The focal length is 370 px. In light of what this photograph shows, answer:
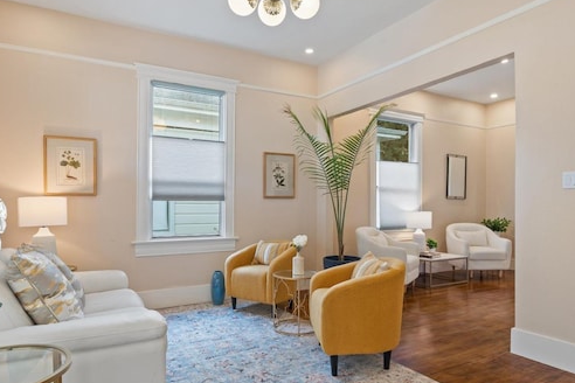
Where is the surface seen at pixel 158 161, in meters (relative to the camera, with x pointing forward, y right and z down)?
(4.31, -1.50, -0.34)

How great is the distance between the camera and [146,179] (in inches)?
166

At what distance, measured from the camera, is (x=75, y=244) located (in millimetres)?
3837

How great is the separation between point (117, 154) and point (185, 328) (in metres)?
2.01

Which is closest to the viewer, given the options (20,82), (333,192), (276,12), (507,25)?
(276,12)

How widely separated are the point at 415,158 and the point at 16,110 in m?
5.38

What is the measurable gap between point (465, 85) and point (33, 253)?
6.01m

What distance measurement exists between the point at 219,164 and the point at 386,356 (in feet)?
9.77

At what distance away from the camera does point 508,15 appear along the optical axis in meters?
2.98

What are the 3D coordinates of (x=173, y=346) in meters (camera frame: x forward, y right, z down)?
(3.08, -0.96, 1.31)

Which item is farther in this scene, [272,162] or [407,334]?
[272,162]

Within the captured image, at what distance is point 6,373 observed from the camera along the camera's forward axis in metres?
1.38

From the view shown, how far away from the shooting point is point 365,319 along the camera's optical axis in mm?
2508

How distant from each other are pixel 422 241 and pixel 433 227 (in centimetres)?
76

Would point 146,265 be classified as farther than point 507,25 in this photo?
Yes

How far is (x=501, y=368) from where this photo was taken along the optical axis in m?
2.64

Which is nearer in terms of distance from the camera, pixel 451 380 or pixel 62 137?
pixel 451 380

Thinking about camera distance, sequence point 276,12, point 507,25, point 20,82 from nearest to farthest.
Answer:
1. point 276,12
2. point 507,25
3. point 20,82

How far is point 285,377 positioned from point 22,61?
12.5 feet

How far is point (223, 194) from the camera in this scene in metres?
4.66

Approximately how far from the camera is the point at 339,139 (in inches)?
211

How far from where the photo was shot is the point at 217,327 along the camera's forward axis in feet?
11.6

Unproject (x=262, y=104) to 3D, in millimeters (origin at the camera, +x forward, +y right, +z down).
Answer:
(4947, -331, -1153)
